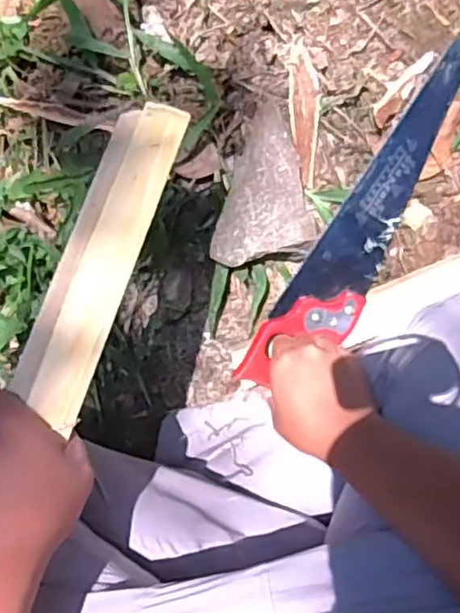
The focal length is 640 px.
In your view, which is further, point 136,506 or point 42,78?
point 42,78

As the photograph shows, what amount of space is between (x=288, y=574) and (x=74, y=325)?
0.244 metres

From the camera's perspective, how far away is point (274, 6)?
0.715 metres

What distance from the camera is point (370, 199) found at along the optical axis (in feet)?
2.291

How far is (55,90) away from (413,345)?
1.643 ft

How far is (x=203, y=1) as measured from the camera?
2.397ft

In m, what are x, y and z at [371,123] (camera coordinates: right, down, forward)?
(0.164, -0.212, 0.730)

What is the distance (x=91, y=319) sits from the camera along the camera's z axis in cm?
47.8

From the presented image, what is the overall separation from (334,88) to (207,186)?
184 mm

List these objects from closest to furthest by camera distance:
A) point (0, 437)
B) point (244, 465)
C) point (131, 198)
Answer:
point (0, 437) < point (131, 198) < point (244, 465)

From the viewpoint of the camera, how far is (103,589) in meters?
0.499

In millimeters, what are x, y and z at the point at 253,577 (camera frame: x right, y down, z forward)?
(18, 201, 487)

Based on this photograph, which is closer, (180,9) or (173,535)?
(173,535)

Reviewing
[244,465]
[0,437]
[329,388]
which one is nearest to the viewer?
[0,437]

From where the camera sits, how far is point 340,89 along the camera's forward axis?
0.720 meters

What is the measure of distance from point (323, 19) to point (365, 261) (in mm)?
283

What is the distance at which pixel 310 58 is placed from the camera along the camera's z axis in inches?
27.51

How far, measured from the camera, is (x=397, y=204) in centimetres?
70.8

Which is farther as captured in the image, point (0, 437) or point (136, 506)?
point (136, 506)

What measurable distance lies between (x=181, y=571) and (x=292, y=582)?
126 millimetres

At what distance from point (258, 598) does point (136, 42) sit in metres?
0.569

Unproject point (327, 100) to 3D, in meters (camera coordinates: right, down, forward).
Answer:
(0.111, -0.235, 0.719)

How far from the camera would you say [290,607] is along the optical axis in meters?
0.475
